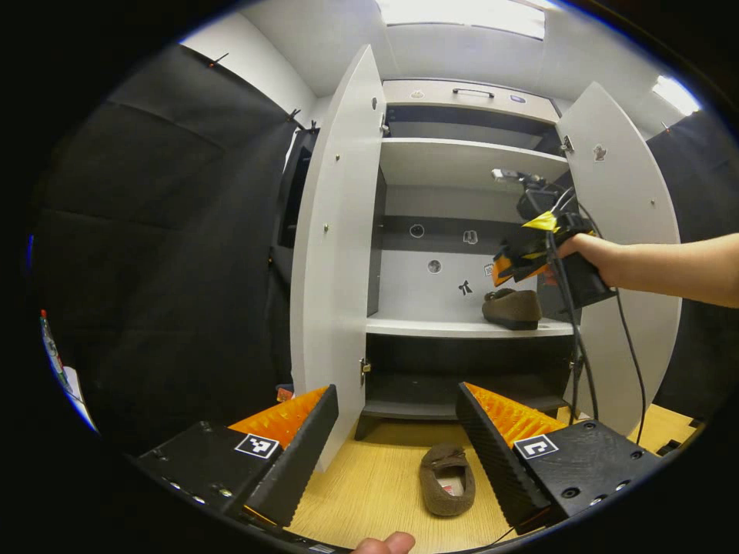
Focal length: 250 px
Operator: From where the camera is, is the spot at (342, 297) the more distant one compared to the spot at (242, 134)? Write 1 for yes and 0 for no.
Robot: 0
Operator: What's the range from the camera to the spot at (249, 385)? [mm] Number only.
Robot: 786
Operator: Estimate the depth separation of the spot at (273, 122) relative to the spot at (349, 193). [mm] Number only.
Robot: 525
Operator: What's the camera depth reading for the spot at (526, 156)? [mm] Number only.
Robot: 418
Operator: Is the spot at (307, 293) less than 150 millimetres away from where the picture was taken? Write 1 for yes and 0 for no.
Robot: 0
